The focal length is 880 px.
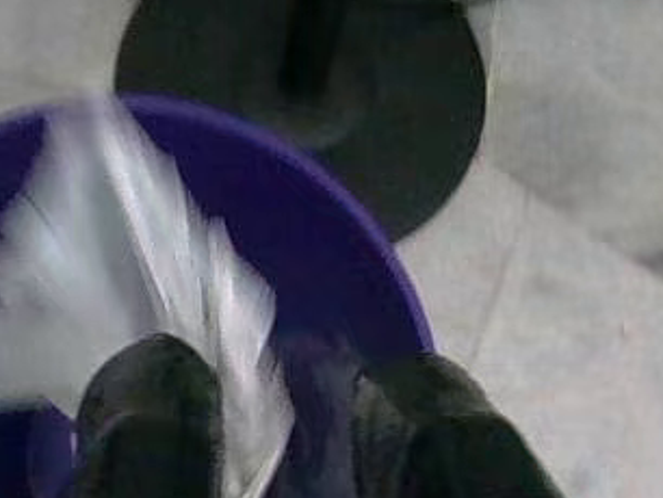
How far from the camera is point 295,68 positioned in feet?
2.128

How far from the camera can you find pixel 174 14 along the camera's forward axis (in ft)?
2.278

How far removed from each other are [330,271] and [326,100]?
311mm

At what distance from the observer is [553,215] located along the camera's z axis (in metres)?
0.719

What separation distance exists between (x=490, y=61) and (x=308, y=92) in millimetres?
166

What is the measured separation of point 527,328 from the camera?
68.9cm

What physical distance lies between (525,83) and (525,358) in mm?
223

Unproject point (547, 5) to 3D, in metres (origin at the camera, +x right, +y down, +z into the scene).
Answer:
(0.171, -0.195, 0.769)

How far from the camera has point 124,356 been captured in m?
0.096

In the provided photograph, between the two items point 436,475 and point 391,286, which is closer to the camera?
point 436,475

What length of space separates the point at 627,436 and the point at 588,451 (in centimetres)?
3.3

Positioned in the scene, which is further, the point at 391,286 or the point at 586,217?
the point at 586,217

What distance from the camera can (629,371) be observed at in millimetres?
694

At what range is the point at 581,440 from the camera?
26.45 inches

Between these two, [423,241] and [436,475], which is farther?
[423,241]

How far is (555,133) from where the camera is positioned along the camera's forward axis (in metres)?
0.740

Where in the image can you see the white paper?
[124, 293]

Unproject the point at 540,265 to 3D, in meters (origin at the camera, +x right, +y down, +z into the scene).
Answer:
(0.157, 0.015, 0.705)
